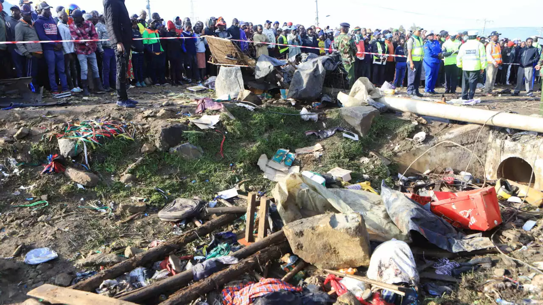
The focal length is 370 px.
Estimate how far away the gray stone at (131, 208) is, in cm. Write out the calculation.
Edge pixels: (117, 209), (146, 207)
Real size ~ 35.9 cm
Size in the image = sqrt((146 - 117)**2 + (209 - 207)**2) = 29 px
Depth = focal length * real size / size in the image = 370 * 35.9 / 29 = 458.0 cm
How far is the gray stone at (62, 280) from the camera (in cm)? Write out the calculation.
Edge pixels: (54, 279), (72, 279)
Real size ~ 16.1 cm
Size in the image = 72 - 54 = 18 px
Depth = focal length * real size / size in the image = 370 * 16.1 / 18 = 330.9 cm
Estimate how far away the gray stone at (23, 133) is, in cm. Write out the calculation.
Edge pixels: (13, 137), (30, 129)
Real size ~ 25.4 cm
Size in the image = sqrt((30 - 13)**2 + (137 - 129)**2) = 19 px
Depth = focal length * real size / size in the image = 370 * 25.4 / 19 = 494.6 cm
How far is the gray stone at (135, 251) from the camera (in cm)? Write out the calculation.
Edge pixels: (125, 257), (142, 248)
Real size ~ 19.7 cm
Size in the image = sqrt((142 - 125)**2 + (257 - 248)**2) = 19 px
Depth = focal length * real size / size in the image = 370 * 19.7 / 19 = 383.6 cm
